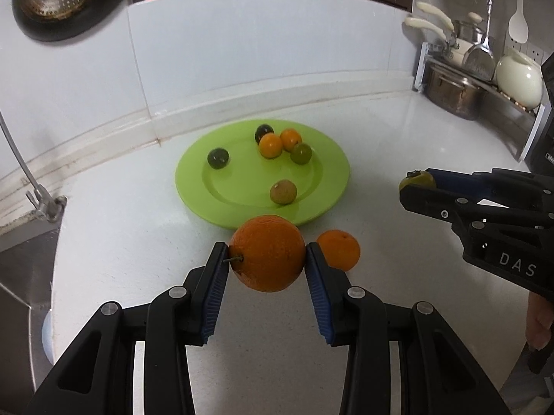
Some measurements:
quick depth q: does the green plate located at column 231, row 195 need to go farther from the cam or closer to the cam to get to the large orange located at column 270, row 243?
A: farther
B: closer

B: closer

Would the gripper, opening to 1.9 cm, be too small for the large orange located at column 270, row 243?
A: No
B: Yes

B: Yes

